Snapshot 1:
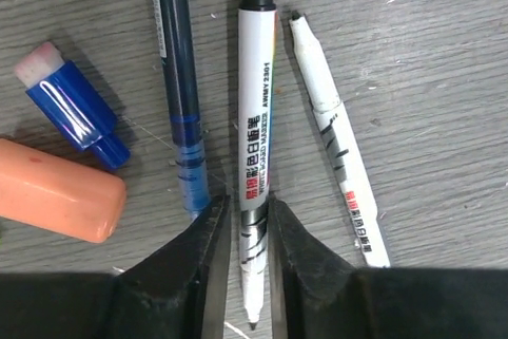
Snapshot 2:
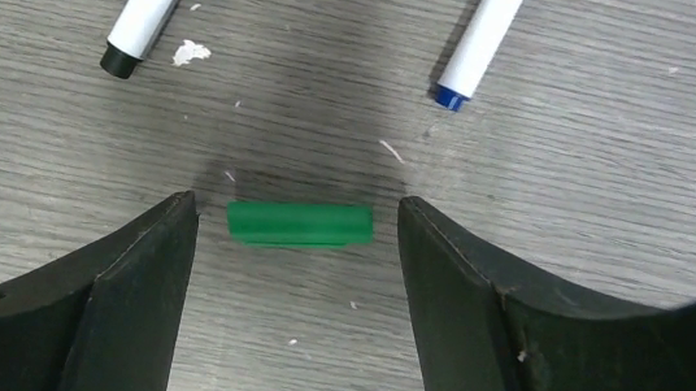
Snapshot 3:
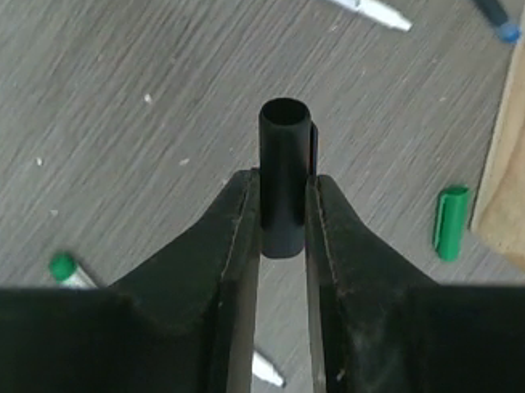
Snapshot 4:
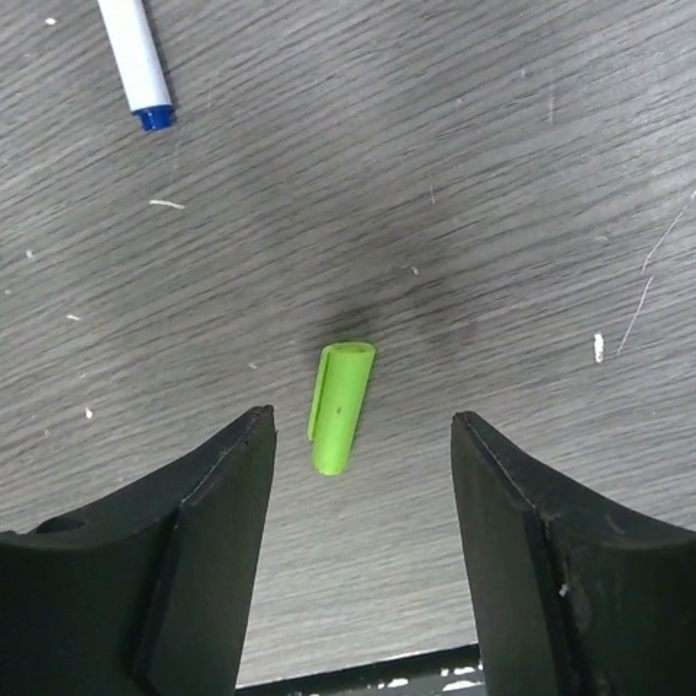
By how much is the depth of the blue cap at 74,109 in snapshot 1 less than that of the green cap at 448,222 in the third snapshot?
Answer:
0.215 metres.
